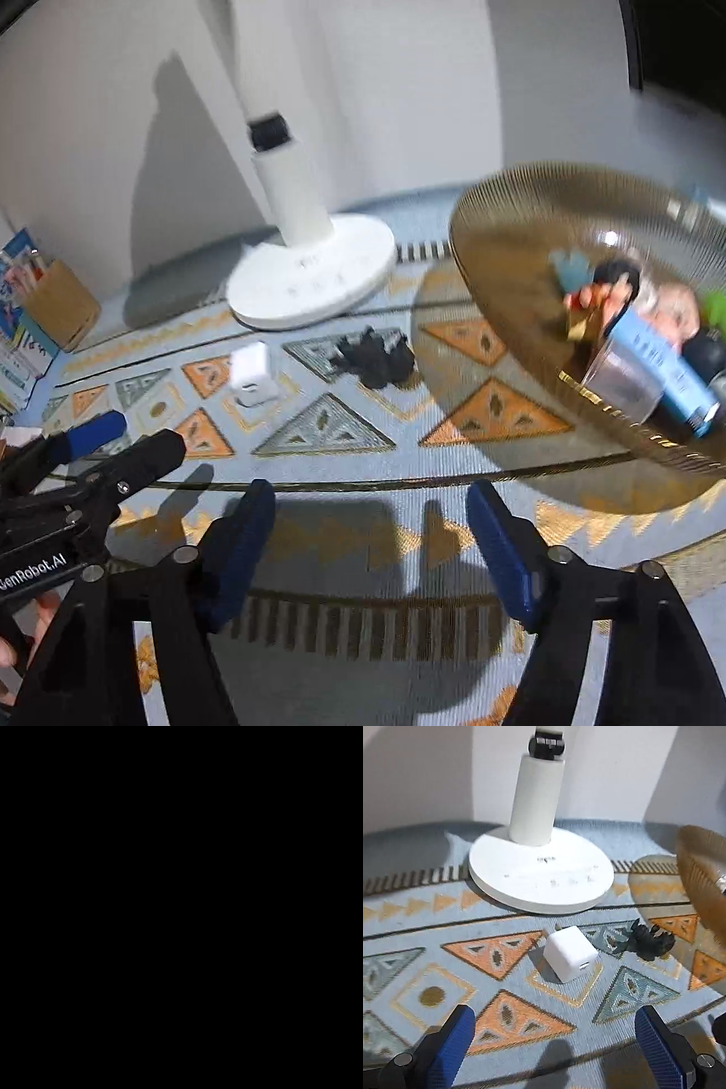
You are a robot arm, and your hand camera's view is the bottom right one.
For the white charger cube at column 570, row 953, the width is 33 mm.
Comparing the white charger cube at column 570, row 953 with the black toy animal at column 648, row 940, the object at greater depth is the black toy animal.
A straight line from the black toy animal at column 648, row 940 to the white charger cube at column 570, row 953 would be 78 mm long.
